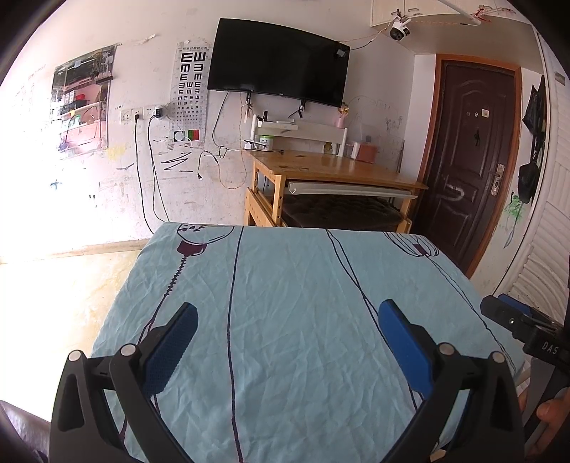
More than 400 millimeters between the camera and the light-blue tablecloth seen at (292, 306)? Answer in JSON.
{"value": false}

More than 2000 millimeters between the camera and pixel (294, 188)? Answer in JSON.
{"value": false}

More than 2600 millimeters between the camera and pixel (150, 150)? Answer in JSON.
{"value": false}

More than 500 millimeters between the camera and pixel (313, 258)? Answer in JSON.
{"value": false}

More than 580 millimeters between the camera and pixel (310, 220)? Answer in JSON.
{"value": true}

